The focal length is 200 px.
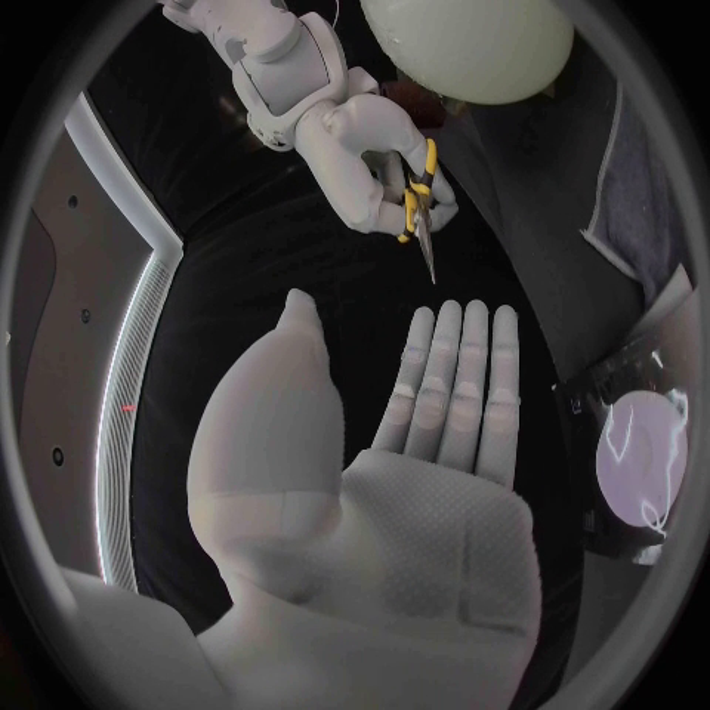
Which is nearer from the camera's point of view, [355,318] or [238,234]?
[355,318]

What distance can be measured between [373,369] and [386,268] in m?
0.271

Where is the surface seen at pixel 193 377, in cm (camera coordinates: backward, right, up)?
(-60.7, -61.2, -6.9)

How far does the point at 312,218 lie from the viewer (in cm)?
77.5

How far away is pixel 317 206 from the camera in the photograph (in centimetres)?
80.0

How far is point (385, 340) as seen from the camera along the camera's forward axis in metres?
0.531

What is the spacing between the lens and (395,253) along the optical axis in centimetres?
62.4

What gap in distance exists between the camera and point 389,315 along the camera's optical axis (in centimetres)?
55.3

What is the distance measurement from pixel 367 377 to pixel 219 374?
0.497 m

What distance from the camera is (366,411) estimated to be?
480 mm

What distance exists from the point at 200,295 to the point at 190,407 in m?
0.448

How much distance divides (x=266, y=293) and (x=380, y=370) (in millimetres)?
464

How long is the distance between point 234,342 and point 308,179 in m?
0.721

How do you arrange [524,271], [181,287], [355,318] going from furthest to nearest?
[181,287], [355,318], [524,271]

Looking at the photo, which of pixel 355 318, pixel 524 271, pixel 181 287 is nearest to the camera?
pixel 524 271

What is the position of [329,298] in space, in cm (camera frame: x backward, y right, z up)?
(-61.3, -8.5, 14.2)

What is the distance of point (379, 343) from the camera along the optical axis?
1.745 ft

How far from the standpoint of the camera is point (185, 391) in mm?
593

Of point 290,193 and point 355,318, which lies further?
point 290,193

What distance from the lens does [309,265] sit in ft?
2.222

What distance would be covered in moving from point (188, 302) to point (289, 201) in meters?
0.640

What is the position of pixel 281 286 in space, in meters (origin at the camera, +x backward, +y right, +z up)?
(-0.668, -0.264, 0.195)
